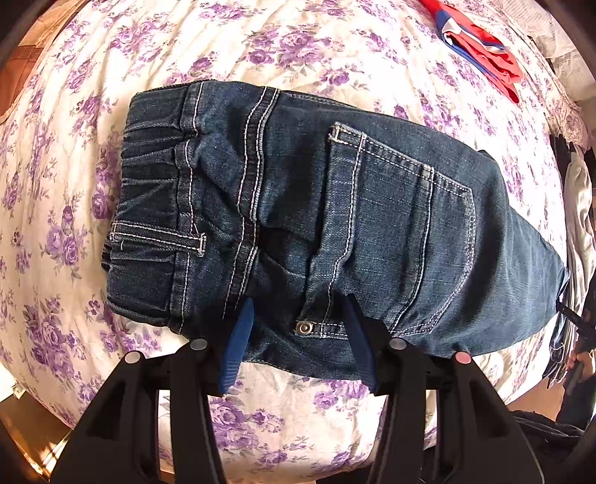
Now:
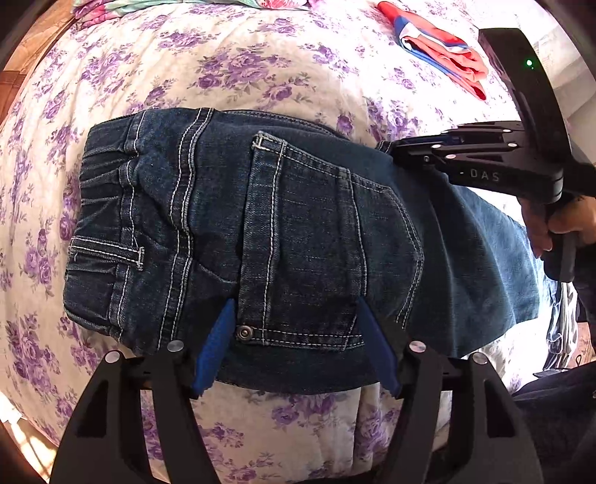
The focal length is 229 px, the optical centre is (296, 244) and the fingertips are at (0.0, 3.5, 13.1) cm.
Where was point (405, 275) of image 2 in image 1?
[451, 284]
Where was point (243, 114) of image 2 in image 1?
[306, 99]
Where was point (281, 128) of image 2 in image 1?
[355, 119]
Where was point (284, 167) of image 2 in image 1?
[364, 163]
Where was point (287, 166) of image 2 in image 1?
[367, 162]
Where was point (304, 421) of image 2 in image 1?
[342, 406]
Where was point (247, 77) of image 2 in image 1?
[302, 58]
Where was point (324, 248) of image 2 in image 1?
[389, 251]
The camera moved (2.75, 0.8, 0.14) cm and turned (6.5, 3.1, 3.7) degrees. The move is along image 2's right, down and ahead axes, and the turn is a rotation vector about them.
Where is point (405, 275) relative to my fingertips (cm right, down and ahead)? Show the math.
Same point in image 1: (451, 284)
Lens distortion: too large to triangulate
Depth by eye ≈ 12.8 cm
Right of the camera ≈ 6.7 cm
Down from the camera ≈ 1.9 cm
From the fingertips = (right, down, depth) - fingertips = (6.7, 1.9, 12.8) - (0.0, 3.5, 13.1) = (6.7, -1.6, -0.3) cm
If I closed now, would that point be between the fingertips? no
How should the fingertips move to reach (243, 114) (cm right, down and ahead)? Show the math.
Same point in image 1: (306, 99)
Lens distortion: too large to triangulate
Depth by eye ≈ 12.4 cm
Right of the camera ≈ -3.3 cm
Down from the camera ≈ -8.1 cm
From the fingertips = (right, down, depth) - fingertips = (-3.3, -8.1, 12.4) - (0.0, 3.5, 13.1) = (-3.3, -11.6, -0.7) cm
If I closed now, would that point be between the fingertips? no
